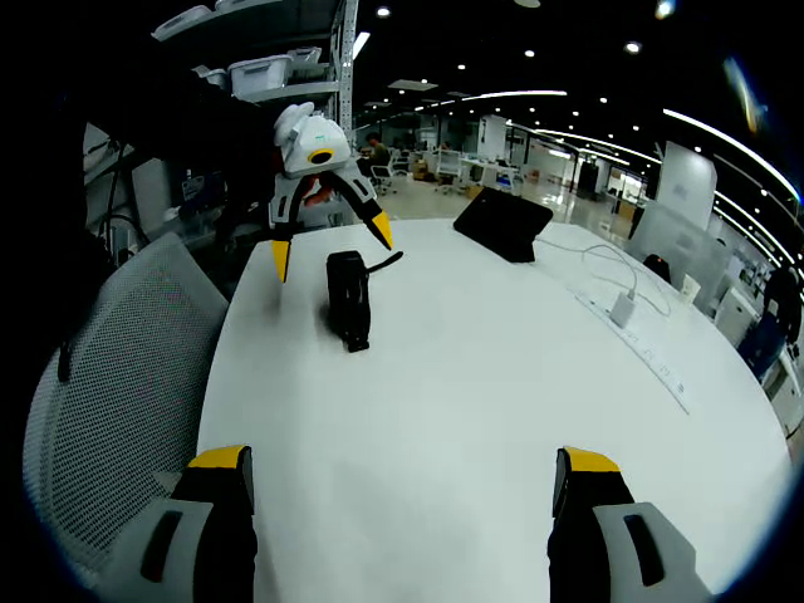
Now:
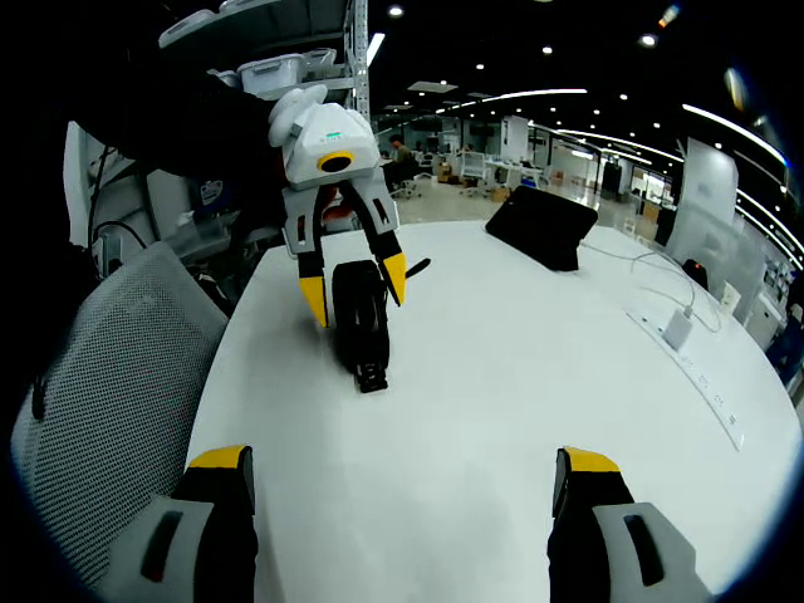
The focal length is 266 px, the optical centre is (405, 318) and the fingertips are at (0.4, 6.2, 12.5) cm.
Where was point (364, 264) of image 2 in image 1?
[351, 253]
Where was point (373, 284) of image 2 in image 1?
[359, 269]
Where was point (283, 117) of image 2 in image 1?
[284, 126]
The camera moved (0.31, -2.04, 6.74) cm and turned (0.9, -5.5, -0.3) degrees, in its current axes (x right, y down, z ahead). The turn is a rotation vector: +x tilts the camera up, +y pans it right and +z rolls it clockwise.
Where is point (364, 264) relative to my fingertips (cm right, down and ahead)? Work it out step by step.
Same point in image 1: (351, 253)
Lens distortion: too large to triangulate
Depth ≈ 23.9 cm
Right of the camera = (x - centre x) · depth / focal length = (364 - 405) · 23.9 / 266 = -3.7 cm
Down from the camera = (y - centre y) · depth / focal length = (264 - 318) · 23.9 / 266 = -4.9 cm
Offset = (right, down, depth) - fingertips = (-3.7, -4.9, 23.9) - (0.4, 6.2, 12.5) = (-4.1, -11.1, 11.4) cm
Between the fingers? no
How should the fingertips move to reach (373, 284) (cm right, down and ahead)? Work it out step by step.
Same point in image 1: (359, 269)
Lens distortion: too large to triangulate
Depth ≈ 22.7 cm
Right of the camera = (x - centre x) · depth / focal length = (373 - 405) · 22.7 / 266 = -2.7 cm
Down from the camera = (y - centre y) · depth / focal length = (284 - 318) · 22.7 / 266 = -2.9 cm
Offset = (right, down, depth) - fingertips = (-2.7, -2.9, 22.7) - (0.4, 6.2, 12.5) = (-3.1, -9.1, 10.2) cm
Between the fingers? no
